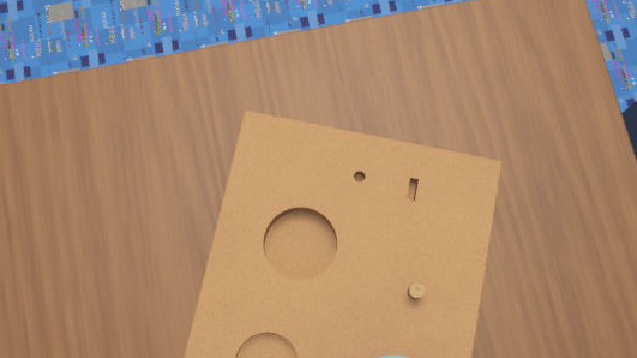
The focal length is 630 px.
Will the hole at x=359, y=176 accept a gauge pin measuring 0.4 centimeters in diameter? yep
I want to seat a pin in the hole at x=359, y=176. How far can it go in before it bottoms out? 0.7 centimeters
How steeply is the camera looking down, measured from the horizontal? 74°
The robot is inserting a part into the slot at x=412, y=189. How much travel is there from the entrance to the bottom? 0.8 centimeters
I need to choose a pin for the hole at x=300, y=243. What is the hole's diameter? 4.4 centimeters
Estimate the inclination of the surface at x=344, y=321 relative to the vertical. 90°
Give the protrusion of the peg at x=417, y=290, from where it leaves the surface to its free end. 1.0 centimeters
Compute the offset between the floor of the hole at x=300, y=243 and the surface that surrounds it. 1.1 centimeters
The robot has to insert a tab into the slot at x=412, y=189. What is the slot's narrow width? 0.5 centimeters
